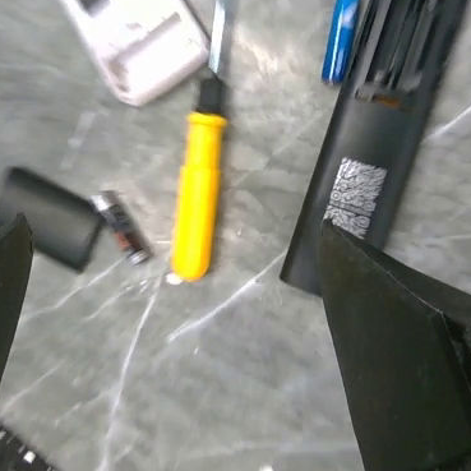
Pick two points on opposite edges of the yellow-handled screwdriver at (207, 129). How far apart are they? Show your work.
Real size ≈ 1.7 cm
Edges: (189, 127), (223, 131)
Size in pixels = √((223 − 189)² + (131 − 127)²) = 34 px
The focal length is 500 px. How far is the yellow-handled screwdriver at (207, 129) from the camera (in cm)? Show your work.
Distance = focal length × real size / size in pixels = 500 × 1.7 / 34 = 25.0 cm
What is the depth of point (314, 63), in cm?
24.0
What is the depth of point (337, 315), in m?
0.13
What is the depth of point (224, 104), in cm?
25.2
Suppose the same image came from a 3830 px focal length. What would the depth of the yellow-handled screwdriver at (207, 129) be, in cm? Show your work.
Distance = focal length × real size / size in pixels = 3830 × 1.7 / 34 = 191.5 cm
